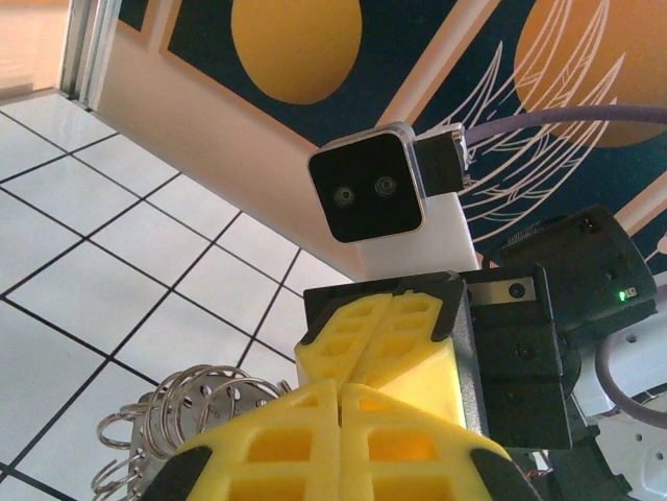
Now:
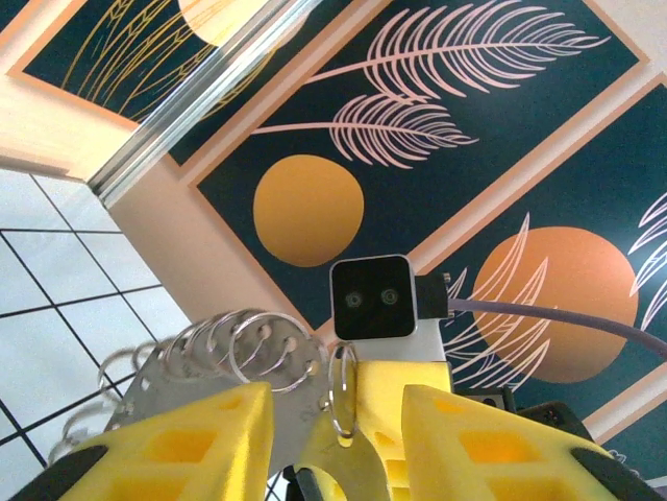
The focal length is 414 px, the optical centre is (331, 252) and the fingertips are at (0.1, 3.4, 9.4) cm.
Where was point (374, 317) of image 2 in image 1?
[372, 213]
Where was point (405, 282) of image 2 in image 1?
[402, 164]
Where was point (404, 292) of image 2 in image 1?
[403, 178]
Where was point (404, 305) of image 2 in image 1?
[405, 193]
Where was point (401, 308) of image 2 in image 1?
[402, 197]
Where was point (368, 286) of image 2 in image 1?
[358, 177]
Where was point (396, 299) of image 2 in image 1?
[394, 187]
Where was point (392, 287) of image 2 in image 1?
[386, 174]
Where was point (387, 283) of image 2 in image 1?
[379, 169]
